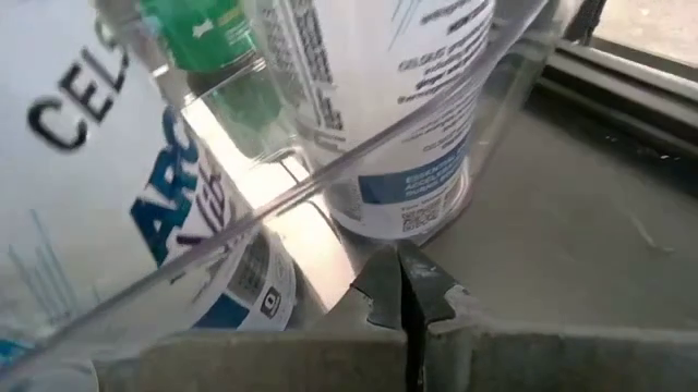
How far from the camera would you say pixel <629, 321> is? Roughly 12.0 cm.
How much distance separates the camera from pixel <384, 302>? Roughly 6.8 cm.
Is pixel <491, 152> less than 10 cm out from the lens? No.
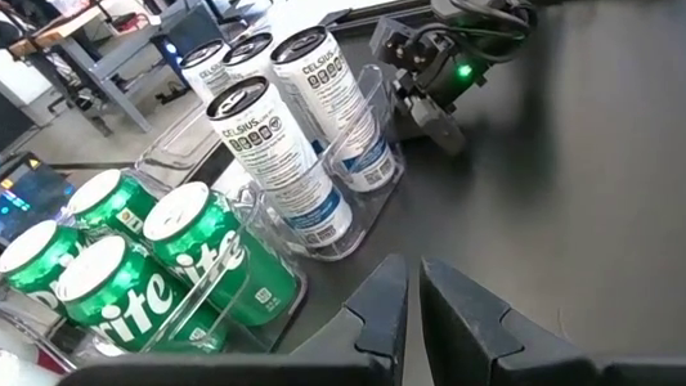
How far from the camera would you say pixel <34, 164> is? Roughly 239.4 cm.
How much distance separates the camera from pixel <479, 294>? Roughly 7.8 cm.
Is pixel <58, 201> less than 600 cm out from the lens? Yes.
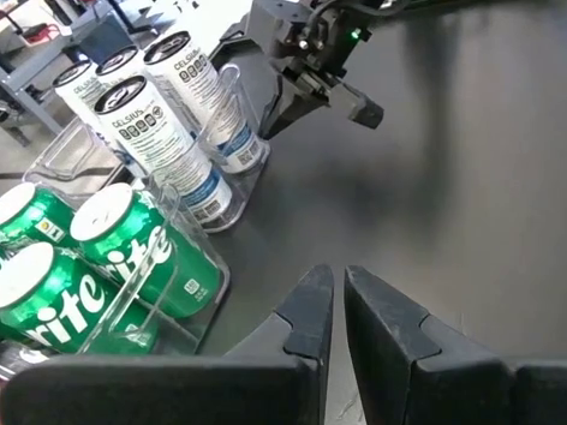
How far from the camera would you say pixel <55, 336> is? Roughly 29.5 cm.
How much distance separates the camera from pixel <214, 346>? Roughly 33.4 cm.
Is pixel <521, 76> less than 60 cm out from the lens? Yes.
